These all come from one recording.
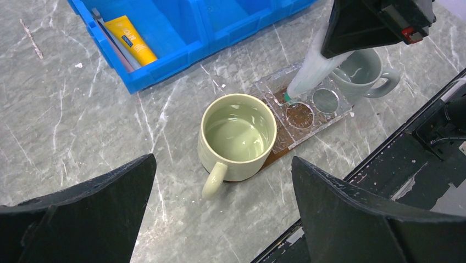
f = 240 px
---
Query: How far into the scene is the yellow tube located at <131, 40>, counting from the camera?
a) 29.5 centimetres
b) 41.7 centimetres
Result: b
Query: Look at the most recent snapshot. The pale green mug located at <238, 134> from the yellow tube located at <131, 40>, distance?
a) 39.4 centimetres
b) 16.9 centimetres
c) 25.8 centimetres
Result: c
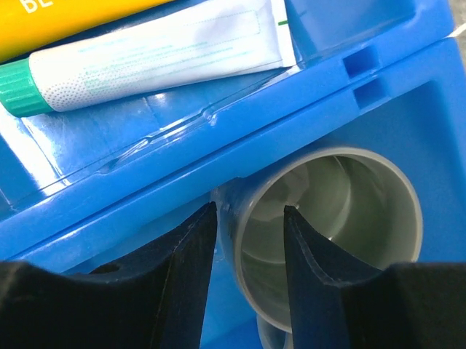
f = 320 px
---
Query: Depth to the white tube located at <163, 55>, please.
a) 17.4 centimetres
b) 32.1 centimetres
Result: a
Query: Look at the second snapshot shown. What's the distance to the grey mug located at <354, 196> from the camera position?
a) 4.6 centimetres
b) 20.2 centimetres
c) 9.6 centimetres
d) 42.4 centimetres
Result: b
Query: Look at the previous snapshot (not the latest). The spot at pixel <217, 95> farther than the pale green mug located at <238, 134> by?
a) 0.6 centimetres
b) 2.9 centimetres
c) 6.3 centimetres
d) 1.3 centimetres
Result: c
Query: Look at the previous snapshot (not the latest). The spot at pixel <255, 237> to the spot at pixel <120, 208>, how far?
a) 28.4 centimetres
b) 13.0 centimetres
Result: a
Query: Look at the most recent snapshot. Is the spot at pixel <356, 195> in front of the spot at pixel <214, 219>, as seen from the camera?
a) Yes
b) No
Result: b
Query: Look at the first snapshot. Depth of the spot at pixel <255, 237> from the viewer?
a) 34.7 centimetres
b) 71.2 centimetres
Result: a
